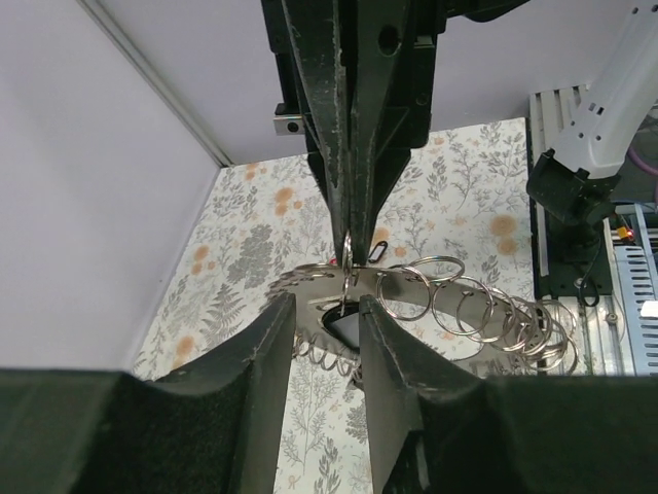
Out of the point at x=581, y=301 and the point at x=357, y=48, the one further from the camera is the point at x=581, y=301.
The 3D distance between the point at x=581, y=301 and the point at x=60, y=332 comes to 80.9cm.
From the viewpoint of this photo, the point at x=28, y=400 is 3.3cm away.
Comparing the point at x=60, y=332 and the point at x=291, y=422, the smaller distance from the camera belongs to the point at x=291, y=422.
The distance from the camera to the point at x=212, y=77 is 84.7cm.
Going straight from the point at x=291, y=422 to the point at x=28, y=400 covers 59.7cm.
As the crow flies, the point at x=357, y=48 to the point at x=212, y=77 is 80.8cm.
